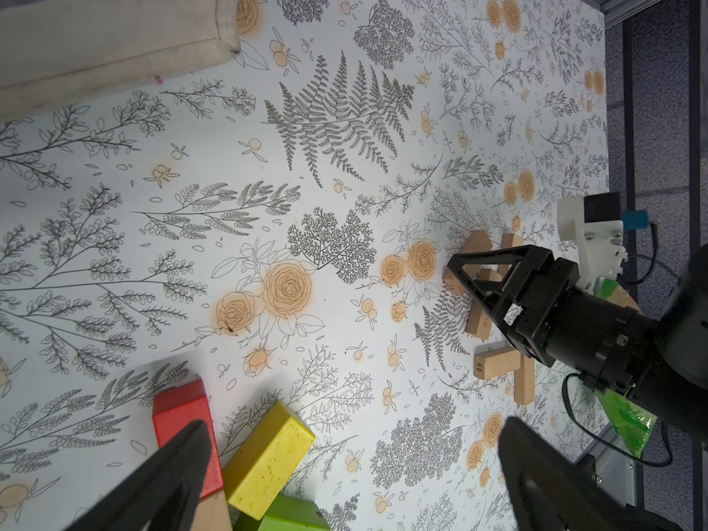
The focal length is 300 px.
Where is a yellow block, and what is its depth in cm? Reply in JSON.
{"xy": [258, 471], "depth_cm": 19.8}
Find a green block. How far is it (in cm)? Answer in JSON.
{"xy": [299, 509], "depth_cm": 23.0}
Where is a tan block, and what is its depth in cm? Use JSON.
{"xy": [494, 362], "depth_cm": 35.4}
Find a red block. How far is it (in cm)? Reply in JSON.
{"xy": [182, 406], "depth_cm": 17.4}
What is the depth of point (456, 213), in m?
0.34
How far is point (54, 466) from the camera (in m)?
0.17
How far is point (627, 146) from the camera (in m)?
0.58
